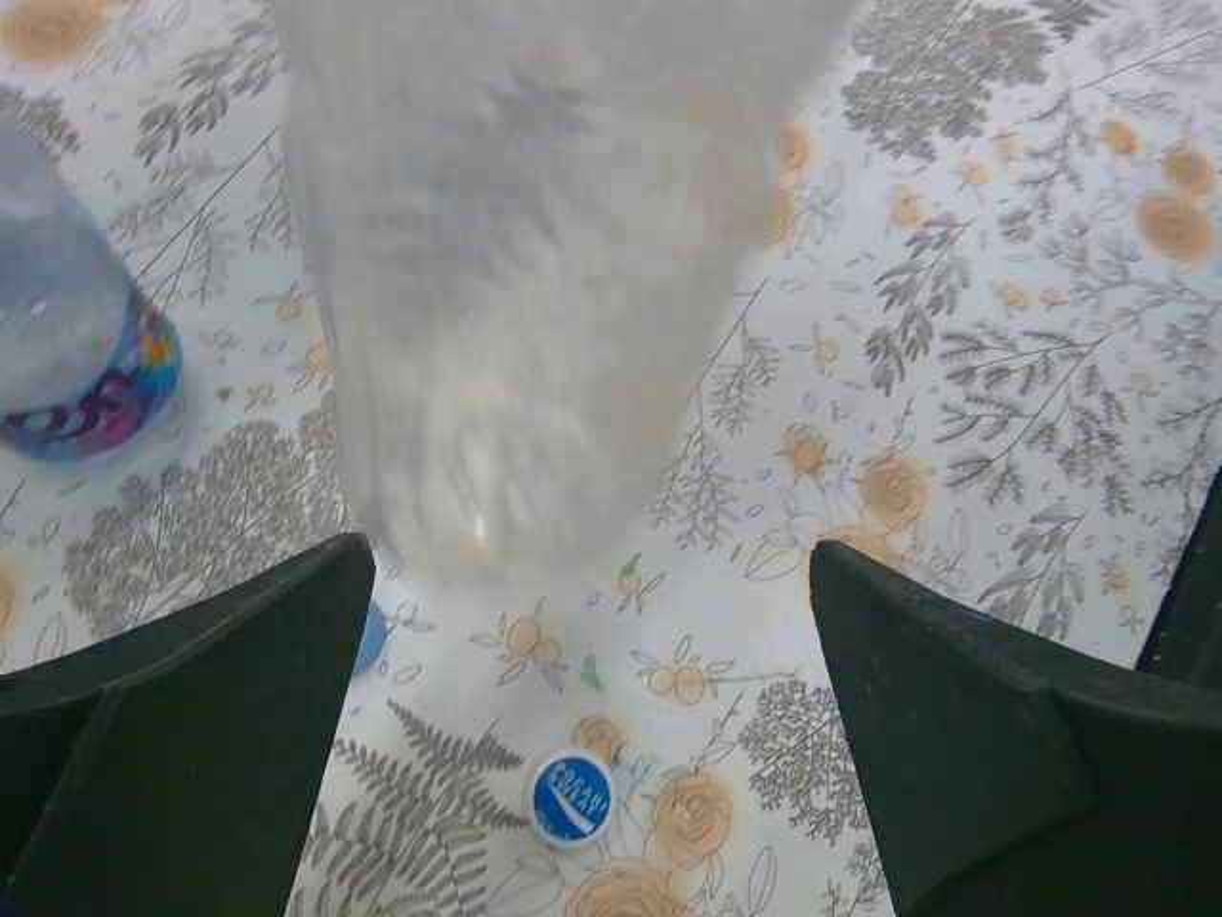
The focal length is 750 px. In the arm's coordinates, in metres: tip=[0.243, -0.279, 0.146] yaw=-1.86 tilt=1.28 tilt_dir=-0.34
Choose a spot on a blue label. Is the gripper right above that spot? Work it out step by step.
Blue label: at (569, 797)
Where the gripper would land: (541, 651)
Gap right in the image: about 0.010 m
Gap up in the image: about -0.047 m
Image right, in the arm's axes = (cos(yaw), sin(yaw)) = (cos(-1.86), sin(-1.86)) = (-0.285, -0.958)
Image up, in the arm's axes = (-sin(yaw), cos(yaw)) = (0.958, -0.285)
Move = gap right * image right + gap up * image up = 0.010 * (-0.285, -0.958) + (-0.047) * (0.958, -0.285) = (-0.048, 0.004) m
New position = tip + move = (0.243, -0.279) + (-0.048, 0.004) = (0.195, -0.275) m
Length of the move = sqrt((-0.048)^2 + 0.004^2) = 0.048 m
Lined up (within 0.02 m)? 0.048 >= 0.02, so no
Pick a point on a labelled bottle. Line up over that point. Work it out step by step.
Labelled bottle: at (90, 354)
Where the gripper would land: (541, 651)
Gap right in the image: about -0.132 m
Gap up in the image: about 0.066 m
Image right, in the arm's axes = (cos(yaw), sin(yaw)) = (cos(-1.86), sin(-1.86)) = (-0.285, -0.958)
Image up, in the arm's axes = (-sin(yaw), cos(yaw)) = (0.958, -0.285)
Move = gap right * image right + gap up * image up = -0.132 * (-0.285, -0.958) + 0.066 * (0.958, -0.285) = (0.101, 0.108) m
New position = tip + move = (0.243, -0.279) + (0.101, 0.108) = (0.344, -0.171) m
Length of the move = sqrt(0.101^2 + 0.108^2) = 0.148 m
Lined up already (within 0.02 m)? 0.148 >= 0.02, so no
